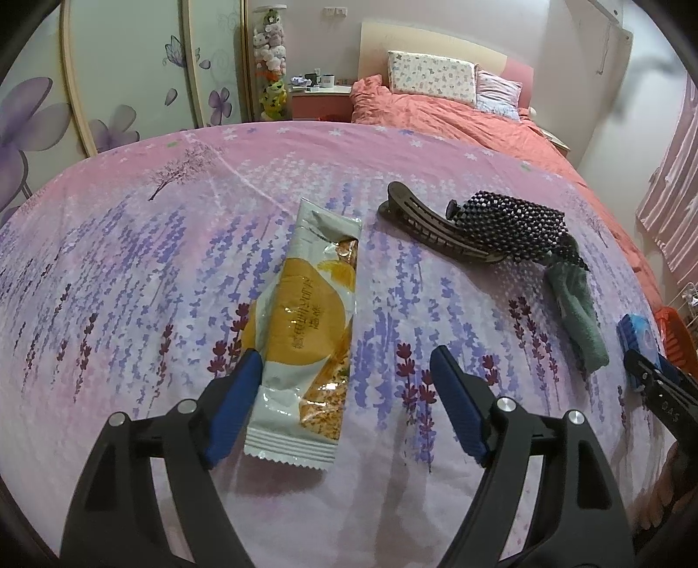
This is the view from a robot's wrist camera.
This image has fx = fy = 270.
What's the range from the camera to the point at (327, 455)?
89 mm.
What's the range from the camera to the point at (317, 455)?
88 mm.
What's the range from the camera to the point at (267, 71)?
1448 mm.
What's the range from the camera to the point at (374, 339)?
145 mm.
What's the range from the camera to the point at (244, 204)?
212 mm.
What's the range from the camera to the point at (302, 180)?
238 mm.
